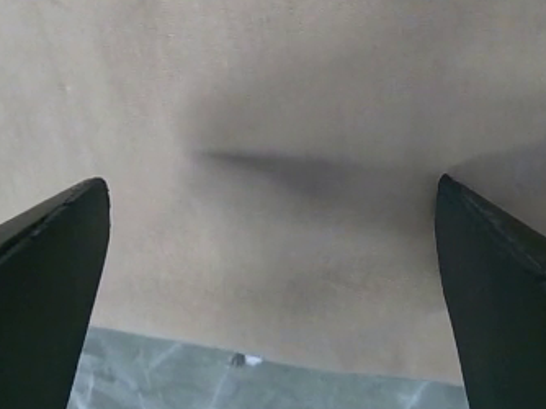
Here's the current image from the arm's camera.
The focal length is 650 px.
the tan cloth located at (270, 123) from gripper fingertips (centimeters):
2.2
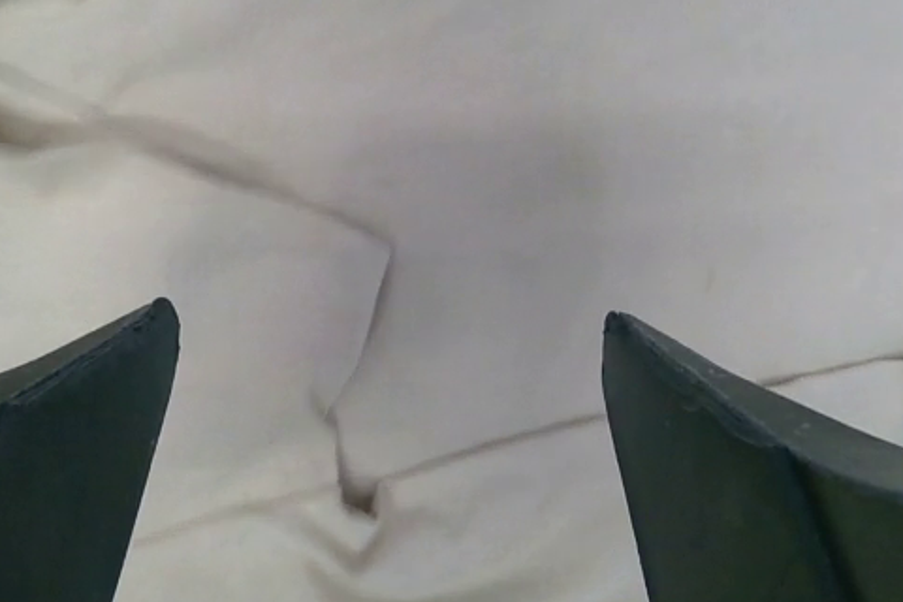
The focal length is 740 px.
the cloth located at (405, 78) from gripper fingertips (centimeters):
12.9
